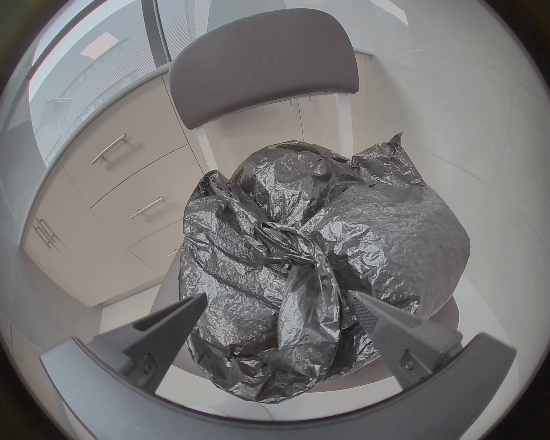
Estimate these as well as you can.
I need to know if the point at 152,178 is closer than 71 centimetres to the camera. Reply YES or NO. YES
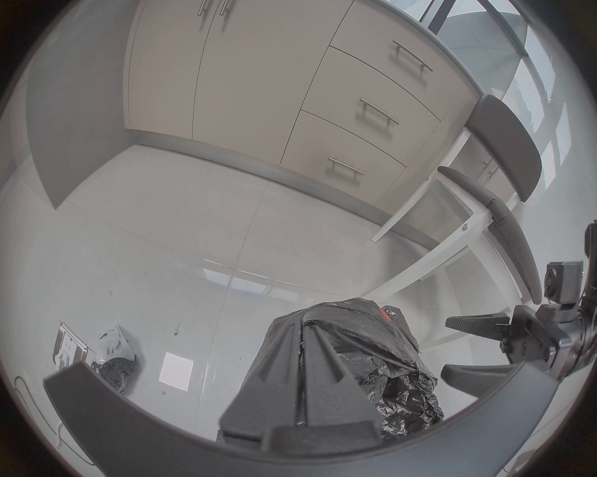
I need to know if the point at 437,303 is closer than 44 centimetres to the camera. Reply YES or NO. NO
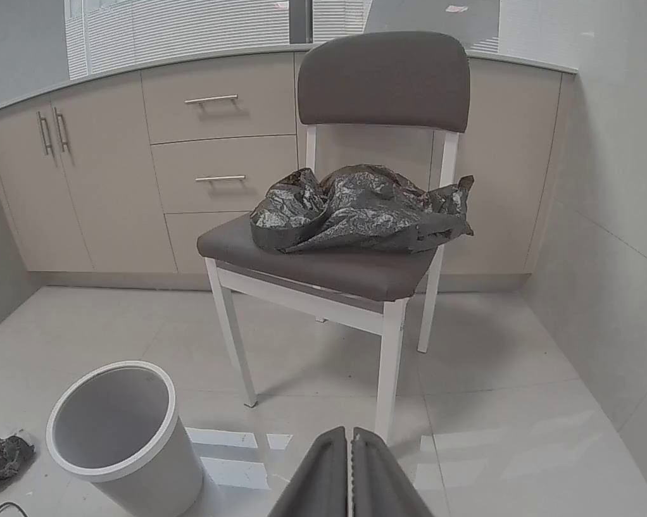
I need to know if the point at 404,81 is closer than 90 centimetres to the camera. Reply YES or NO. YES
